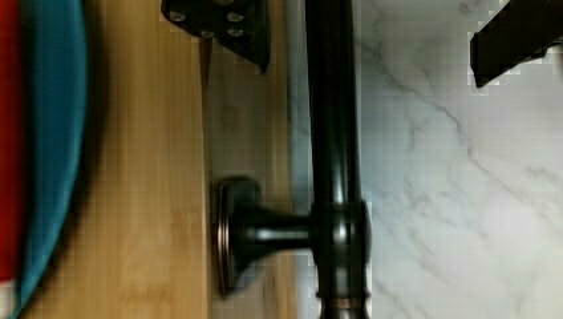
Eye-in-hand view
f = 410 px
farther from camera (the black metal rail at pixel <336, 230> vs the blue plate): the black metal rail
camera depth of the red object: 6 in
